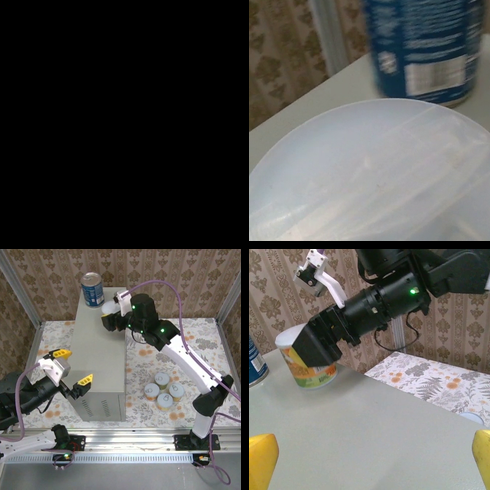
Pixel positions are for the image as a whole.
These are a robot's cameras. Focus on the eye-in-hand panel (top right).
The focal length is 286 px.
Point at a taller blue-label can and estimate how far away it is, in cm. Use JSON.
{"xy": [425, 23], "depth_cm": 15.9}
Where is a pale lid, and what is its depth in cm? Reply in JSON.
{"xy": [385, 198], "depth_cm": 6.9}
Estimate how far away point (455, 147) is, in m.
0.077
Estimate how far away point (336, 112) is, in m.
0.087
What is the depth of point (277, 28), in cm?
63.6
